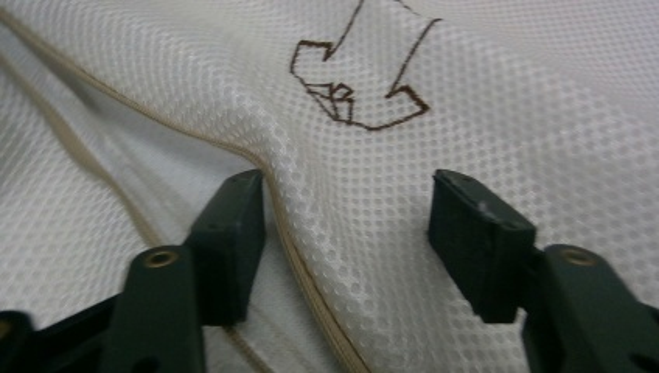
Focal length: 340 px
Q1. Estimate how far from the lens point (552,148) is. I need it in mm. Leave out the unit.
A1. 113

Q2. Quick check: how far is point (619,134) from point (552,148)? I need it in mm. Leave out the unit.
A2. 18

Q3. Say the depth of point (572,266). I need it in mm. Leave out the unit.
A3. 60

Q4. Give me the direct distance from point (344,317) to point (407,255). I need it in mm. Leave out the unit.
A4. 24

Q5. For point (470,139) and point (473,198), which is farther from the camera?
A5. point (470,139)

